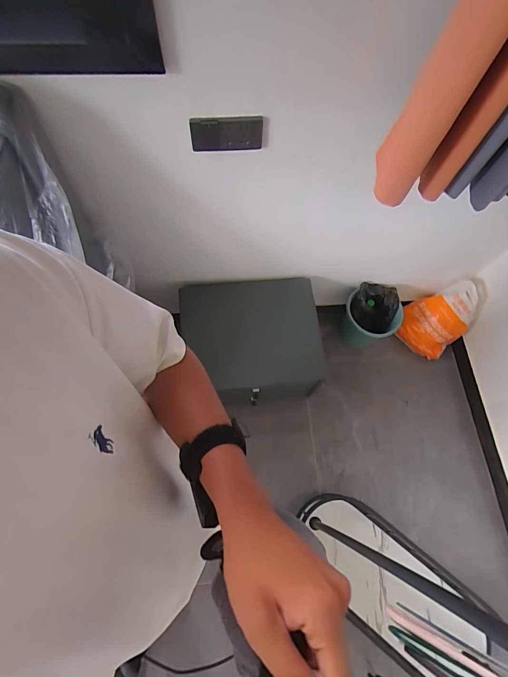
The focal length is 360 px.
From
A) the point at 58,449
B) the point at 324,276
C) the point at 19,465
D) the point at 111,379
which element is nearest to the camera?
the point at 19,465

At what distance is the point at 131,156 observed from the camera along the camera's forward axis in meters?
0.826

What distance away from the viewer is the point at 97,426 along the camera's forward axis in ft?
0.884

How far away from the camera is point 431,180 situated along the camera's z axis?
0.676 m

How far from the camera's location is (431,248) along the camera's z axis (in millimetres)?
1232

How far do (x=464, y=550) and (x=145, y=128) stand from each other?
73.13 inches

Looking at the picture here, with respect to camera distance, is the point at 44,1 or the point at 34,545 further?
the point at 44,1

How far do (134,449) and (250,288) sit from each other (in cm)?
111.7

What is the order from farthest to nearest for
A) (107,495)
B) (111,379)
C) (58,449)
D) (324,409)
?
(324,409), (111,379), (107,495), (58,449)

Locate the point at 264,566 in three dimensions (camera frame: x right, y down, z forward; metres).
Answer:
(0.007, 0.154, 0.244)

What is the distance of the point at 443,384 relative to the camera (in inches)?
64.21

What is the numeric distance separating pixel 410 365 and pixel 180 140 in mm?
1358

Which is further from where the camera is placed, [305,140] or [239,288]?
[239,288]

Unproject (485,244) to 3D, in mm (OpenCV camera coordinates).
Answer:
(795, -322, 1241)

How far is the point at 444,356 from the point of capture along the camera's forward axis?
5.470 ft

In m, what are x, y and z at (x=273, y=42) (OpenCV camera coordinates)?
(0.026, -0.397, 0.484)

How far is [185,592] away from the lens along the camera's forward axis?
439 mm

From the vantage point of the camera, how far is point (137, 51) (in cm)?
61.2

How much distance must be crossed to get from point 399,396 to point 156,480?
4.839ft

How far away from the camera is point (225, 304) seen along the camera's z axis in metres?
1.439

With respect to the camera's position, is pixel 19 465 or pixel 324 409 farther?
pixel 324 409

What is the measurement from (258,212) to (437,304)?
37.97 inches

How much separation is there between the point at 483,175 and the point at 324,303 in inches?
37.10
